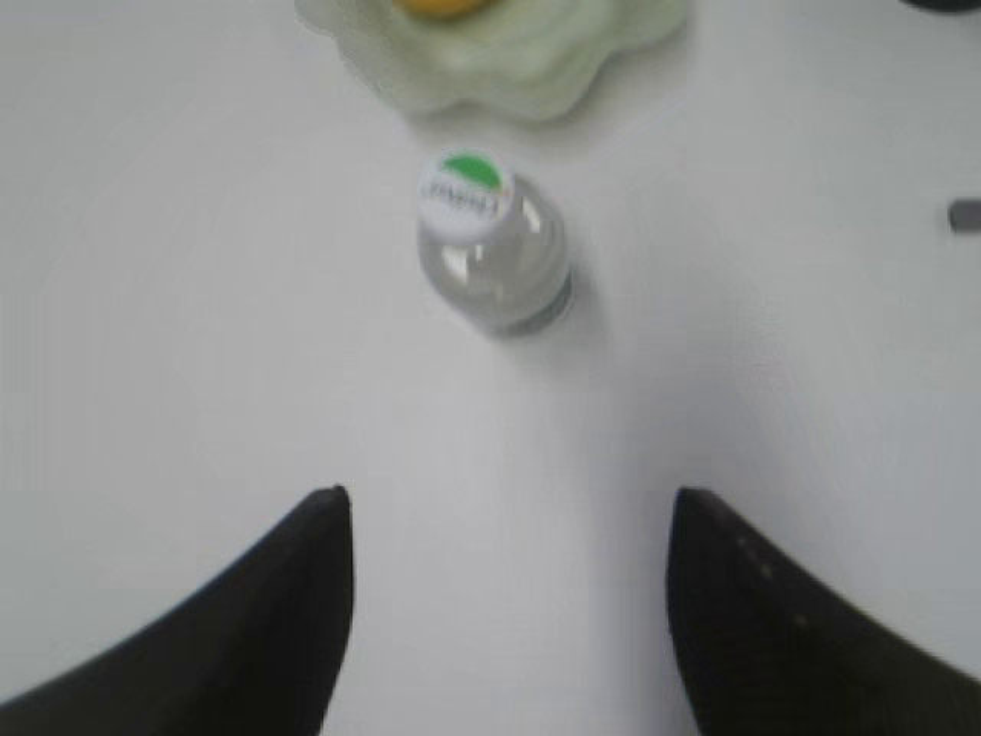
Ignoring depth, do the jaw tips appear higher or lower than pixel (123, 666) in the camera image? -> In the camera image, the jaw tips appear higher than pixel (123, 666).
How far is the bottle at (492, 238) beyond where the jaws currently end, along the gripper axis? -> 124 mm or so.
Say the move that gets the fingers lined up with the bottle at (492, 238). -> 3 mm left and 23 mm up should do it.
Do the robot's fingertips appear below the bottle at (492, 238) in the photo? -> Yes.
